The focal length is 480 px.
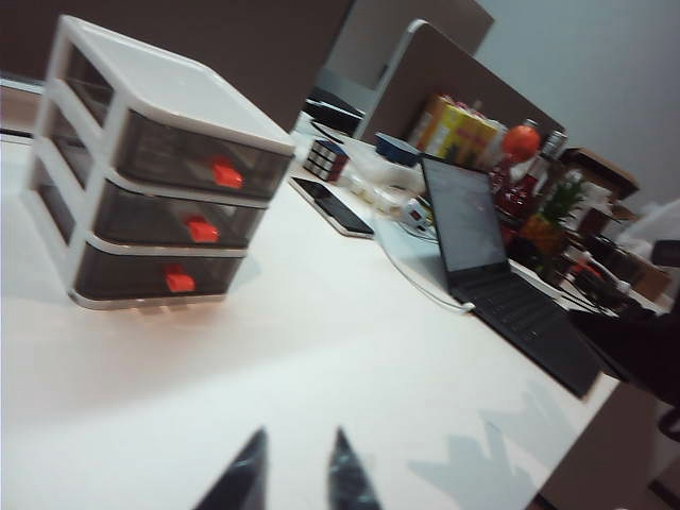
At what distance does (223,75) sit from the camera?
76.1cm

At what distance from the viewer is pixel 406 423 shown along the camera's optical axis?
413 mm

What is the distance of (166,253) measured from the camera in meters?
0.360

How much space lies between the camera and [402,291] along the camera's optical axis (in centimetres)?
65.3

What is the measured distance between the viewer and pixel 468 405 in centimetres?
48.7

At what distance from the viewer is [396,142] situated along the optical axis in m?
0.997

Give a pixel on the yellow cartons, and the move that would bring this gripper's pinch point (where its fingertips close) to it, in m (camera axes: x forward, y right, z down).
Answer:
[460,131], offset (0.984, 0.258, -0.317)

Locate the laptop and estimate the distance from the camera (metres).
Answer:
(499, 271), 0.907 metres

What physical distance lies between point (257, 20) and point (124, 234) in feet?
1.757

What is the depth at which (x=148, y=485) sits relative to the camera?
0.259 metres

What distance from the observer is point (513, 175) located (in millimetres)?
1045

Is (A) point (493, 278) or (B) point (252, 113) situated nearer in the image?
(B) point (252, 113)

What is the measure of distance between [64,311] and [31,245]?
80 mm

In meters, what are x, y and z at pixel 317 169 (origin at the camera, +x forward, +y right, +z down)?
(0.929, -0.062, -0.168)

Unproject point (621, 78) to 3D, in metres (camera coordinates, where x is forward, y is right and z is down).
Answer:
(1.955, 1.097, -0.720)

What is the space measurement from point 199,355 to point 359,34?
1238 mm

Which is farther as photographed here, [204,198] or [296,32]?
[296,32]

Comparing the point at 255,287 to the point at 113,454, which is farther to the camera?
the point at 255,287

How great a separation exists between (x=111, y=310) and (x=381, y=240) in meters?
0.494
